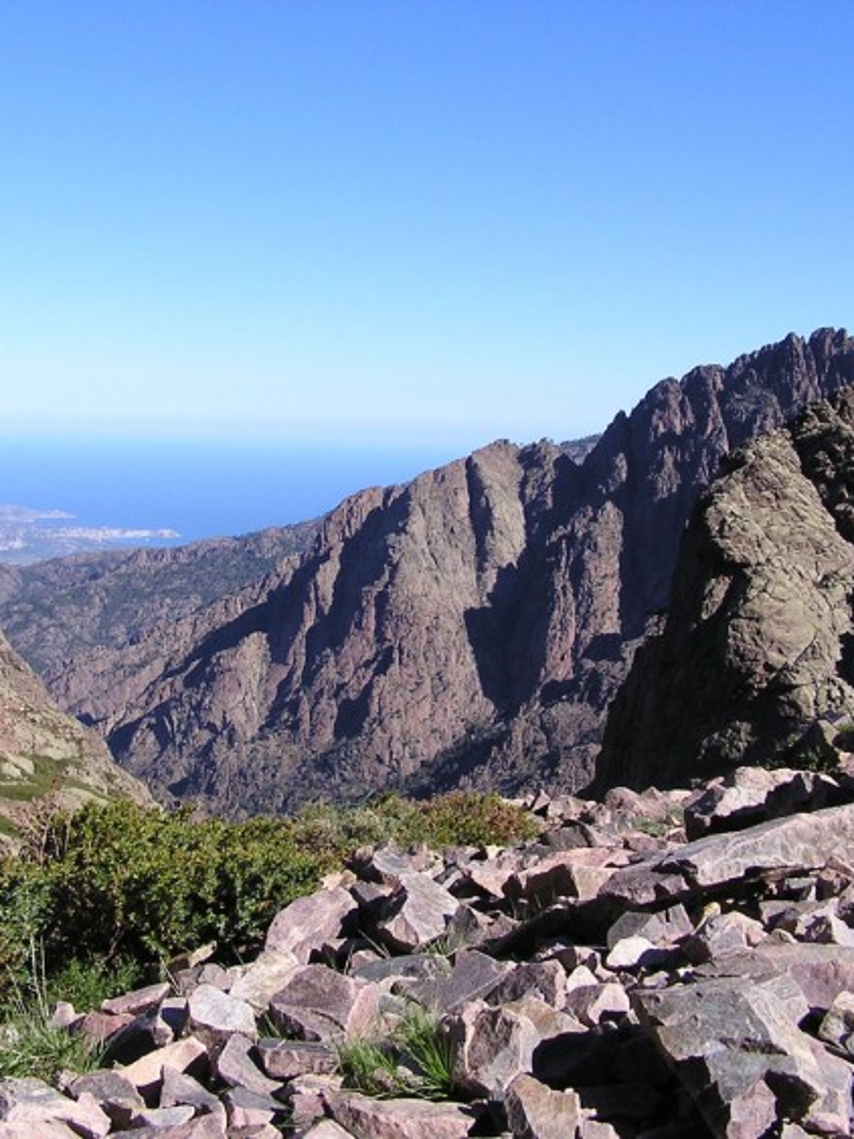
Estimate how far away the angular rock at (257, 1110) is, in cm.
711.7
